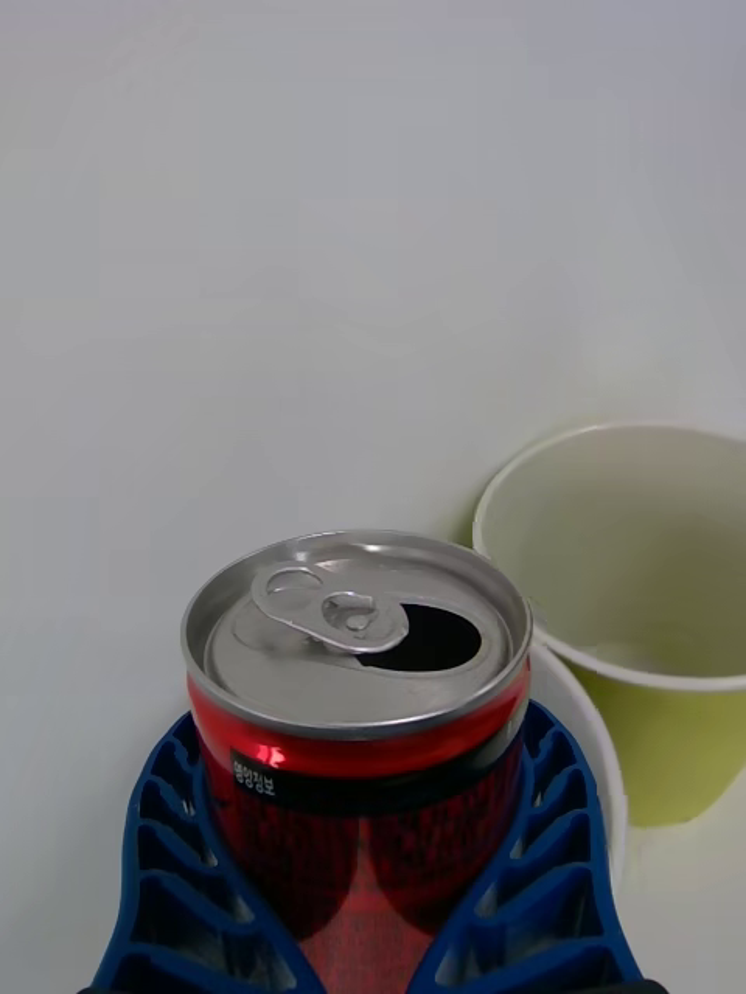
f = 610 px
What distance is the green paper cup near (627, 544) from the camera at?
461 millimeters
